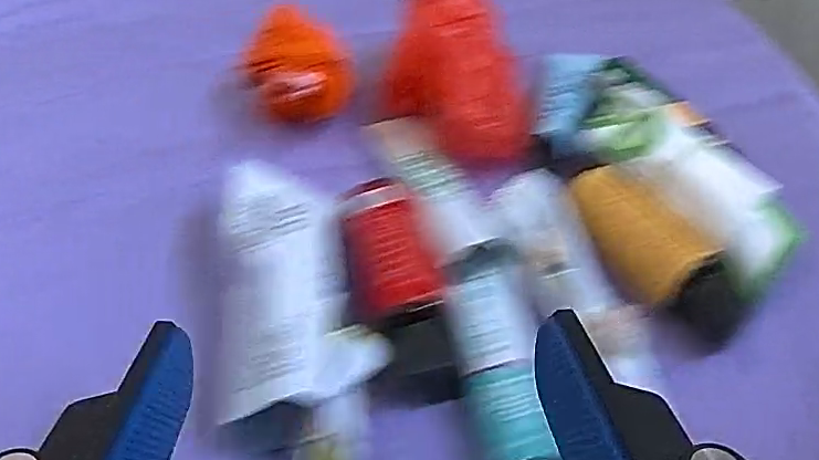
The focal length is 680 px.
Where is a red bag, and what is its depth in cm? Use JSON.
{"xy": [453, 72], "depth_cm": 23.5}
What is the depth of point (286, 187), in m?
0.212
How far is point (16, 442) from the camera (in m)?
0.173
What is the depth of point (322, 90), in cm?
26.0
